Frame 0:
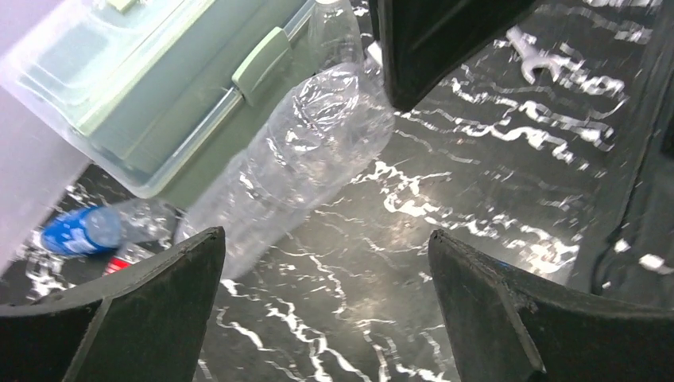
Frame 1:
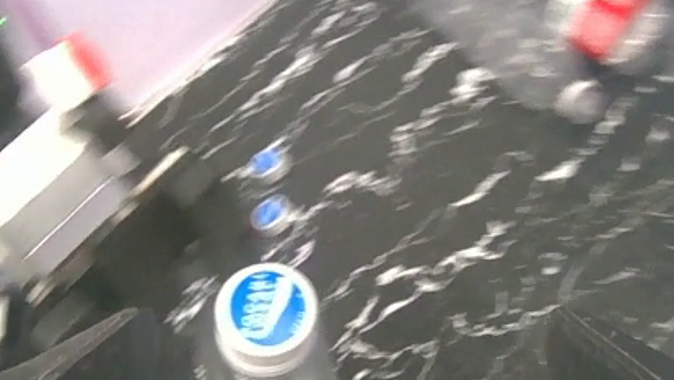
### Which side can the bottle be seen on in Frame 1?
Right

